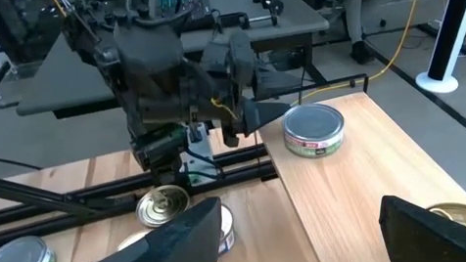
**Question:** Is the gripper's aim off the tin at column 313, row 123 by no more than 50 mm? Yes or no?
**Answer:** No.

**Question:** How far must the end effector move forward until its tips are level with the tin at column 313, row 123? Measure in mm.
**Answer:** Close to 336 mm.

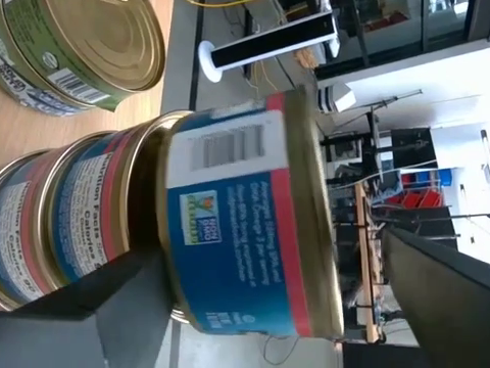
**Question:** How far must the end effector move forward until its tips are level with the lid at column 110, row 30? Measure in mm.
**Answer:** Close to 108 mm.

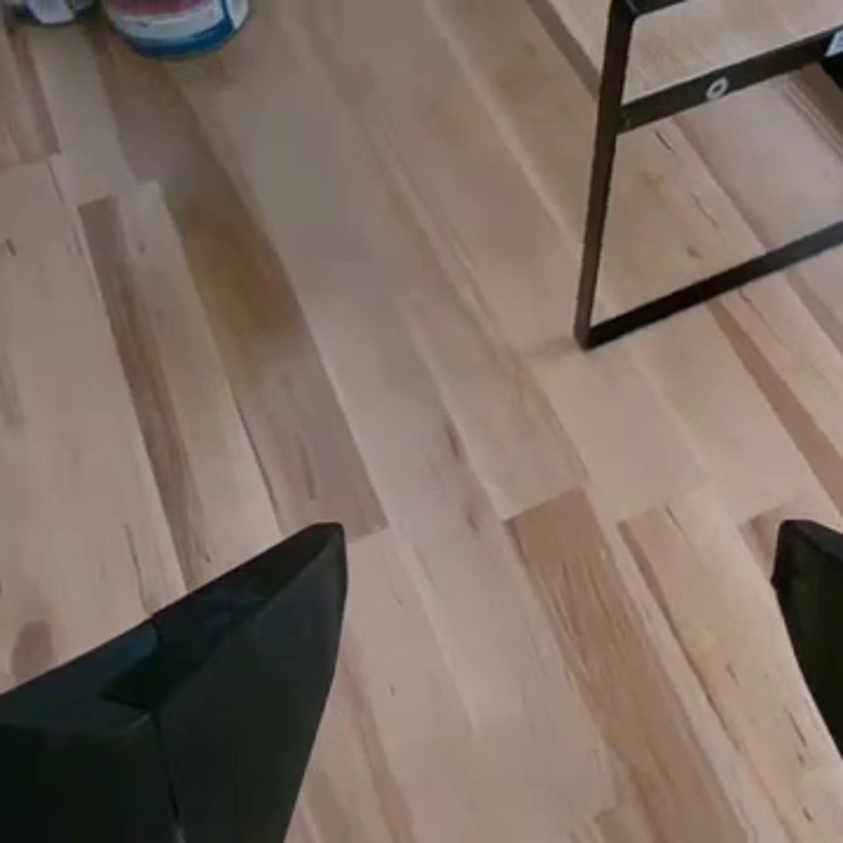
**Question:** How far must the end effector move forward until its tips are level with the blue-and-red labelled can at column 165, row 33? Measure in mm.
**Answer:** Close to 377 mm.

